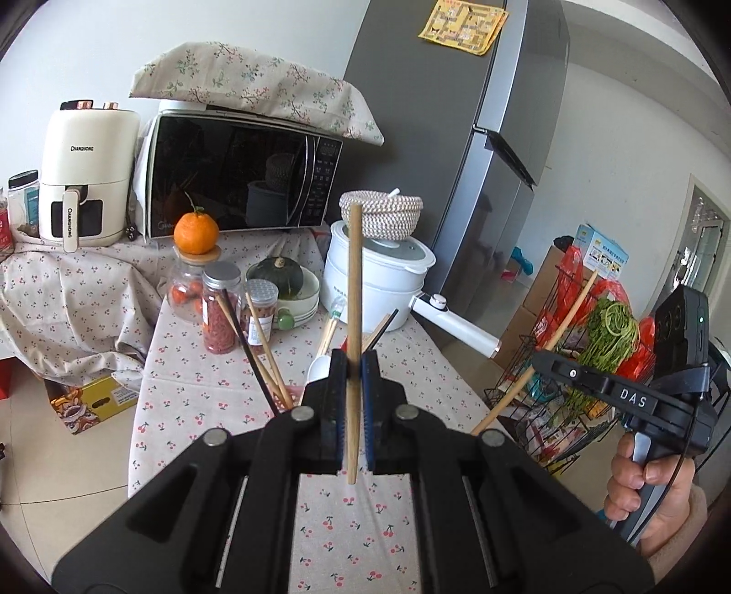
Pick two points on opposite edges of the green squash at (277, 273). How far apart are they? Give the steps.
Physical span ≈ 9.7 cm
Edges: (259, 262), (301, 288)
Span in the image = √((301 - 259)² + (288 - 262)²) = 49 px
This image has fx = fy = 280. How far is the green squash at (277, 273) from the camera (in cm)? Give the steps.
Depth = focal length · physical span / span in the image = 280 · 9.7 / 49 = 55.4 cm
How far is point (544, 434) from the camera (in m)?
0.43
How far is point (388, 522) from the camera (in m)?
0.25
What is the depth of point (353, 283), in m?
0.14
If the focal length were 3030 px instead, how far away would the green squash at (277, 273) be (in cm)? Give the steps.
Depth = focal length · physical span / span in the image = 3030 · 9.7 / 49 = 599.8 cm
